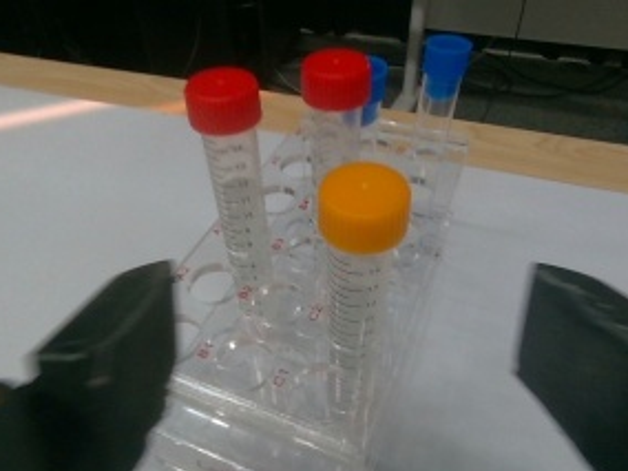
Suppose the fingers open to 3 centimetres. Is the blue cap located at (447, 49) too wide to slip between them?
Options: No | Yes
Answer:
No
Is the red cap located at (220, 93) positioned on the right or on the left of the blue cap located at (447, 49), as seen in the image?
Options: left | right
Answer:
left
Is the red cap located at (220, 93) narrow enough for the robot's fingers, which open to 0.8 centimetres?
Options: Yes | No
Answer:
No
